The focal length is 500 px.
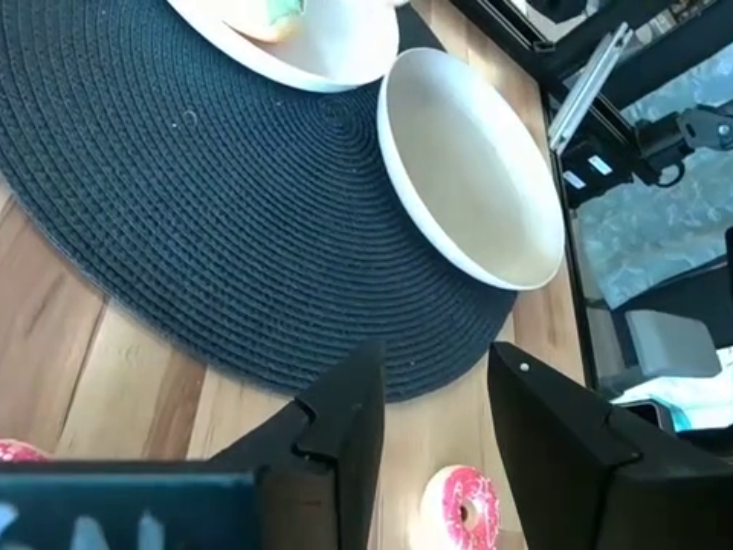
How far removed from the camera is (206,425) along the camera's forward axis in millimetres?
210

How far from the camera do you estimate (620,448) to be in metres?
0.06

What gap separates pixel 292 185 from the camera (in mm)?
285

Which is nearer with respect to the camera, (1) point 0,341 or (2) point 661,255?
(1) point 0,341

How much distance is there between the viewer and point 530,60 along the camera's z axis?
22.92 inches

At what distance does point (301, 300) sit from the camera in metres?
0.26

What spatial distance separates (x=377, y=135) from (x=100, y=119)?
0.18 meters

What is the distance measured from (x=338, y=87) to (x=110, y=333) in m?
0.20

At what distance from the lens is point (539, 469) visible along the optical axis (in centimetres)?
7.8

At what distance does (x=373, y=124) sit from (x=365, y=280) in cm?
12.5

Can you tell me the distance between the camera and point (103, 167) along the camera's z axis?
0.730 ft

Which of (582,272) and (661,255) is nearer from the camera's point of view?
(582,272)

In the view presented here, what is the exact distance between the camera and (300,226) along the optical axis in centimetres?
27.6

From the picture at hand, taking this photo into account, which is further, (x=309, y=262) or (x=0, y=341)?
(x=309, y=262)

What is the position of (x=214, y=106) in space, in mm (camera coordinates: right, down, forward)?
(-81, -90, 271)

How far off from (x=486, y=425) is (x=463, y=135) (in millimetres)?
238

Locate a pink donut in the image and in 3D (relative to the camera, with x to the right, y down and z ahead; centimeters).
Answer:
[463, 504], at (5.2, 12.3, 25.9)

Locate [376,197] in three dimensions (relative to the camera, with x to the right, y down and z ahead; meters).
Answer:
(0.007, -0.050, 0.325)
